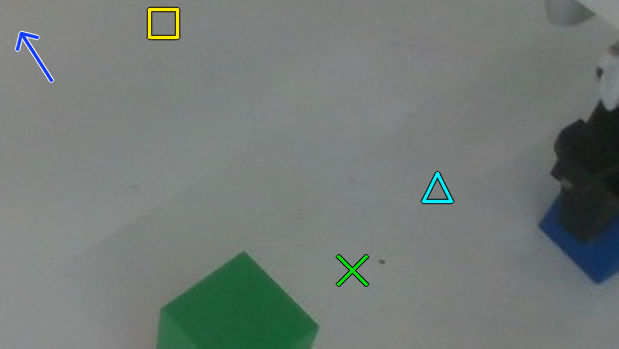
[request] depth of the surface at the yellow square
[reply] 68.0 cm
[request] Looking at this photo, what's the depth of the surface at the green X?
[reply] 55.9 cm
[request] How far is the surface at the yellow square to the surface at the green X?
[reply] 24.8 cm
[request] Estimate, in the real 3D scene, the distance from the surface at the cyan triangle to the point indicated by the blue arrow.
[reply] 31.2 cm
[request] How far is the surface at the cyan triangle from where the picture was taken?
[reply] 61.0 cm
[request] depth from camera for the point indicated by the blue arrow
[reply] 65.2 cm
